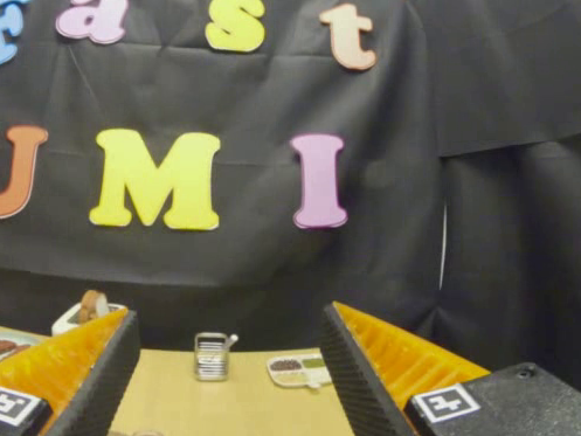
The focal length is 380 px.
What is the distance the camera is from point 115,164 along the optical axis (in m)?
0.935

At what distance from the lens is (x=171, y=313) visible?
94.8 centimetres

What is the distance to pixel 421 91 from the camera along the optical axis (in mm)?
1172

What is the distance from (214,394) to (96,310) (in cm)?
30.3

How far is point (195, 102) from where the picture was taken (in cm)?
100.3

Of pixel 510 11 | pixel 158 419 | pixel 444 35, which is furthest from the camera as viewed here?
pixel 444 35

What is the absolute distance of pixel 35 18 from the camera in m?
0.877

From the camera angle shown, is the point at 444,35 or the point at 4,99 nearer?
the point at 4,99

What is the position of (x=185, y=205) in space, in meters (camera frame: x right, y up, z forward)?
(-0.273, 0.035, 0.976)

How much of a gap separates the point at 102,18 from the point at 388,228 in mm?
1166

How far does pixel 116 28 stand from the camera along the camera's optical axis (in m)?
0.949

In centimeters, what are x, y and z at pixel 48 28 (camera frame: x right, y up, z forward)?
(-75.5, 67.4, 89.1)

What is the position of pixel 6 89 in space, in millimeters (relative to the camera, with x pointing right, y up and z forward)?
(-847, 421, 857)

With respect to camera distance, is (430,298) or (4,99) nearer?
(4,99)

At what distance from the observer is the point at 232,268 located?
39.04 inches

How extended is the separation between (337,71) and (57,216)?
96.3 centimetres

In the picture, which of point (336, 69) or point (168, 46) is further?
point (336, 69)

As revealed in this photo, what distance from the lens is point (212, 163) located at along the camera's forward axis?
3.286 feet

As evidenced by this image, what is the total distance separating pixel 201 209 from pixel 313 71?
0.582 meters

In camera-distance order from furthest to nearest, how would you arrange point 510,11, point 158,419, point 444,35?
point 444,35 > point 510,11 > point 158,419

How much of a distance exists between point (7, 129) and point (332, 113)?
974 mm

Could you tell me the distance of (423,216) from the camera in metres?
1.145

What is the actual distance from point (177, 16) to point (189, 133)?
0.455 m
